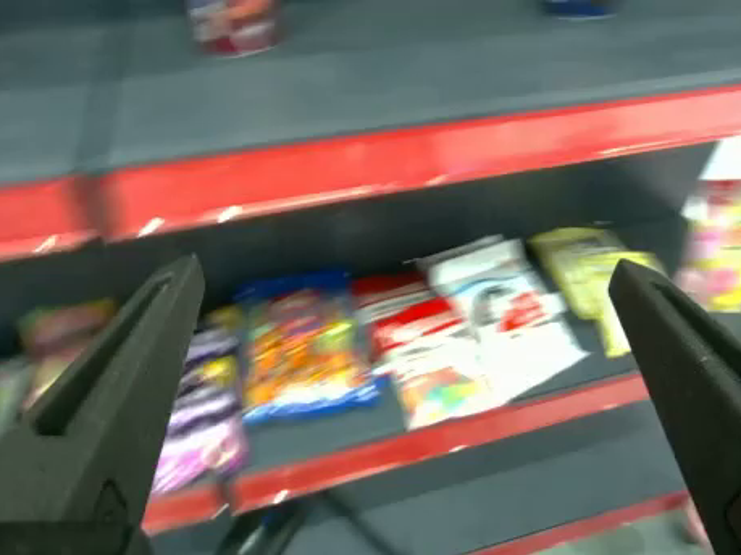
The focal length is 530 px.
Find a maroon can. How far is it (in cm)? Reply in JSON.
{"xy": [221, 37], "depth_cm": 44.9}
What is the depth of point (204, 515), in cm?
63.6
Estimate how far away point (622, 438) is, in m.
1.06
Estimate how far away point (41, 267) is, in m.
0.72
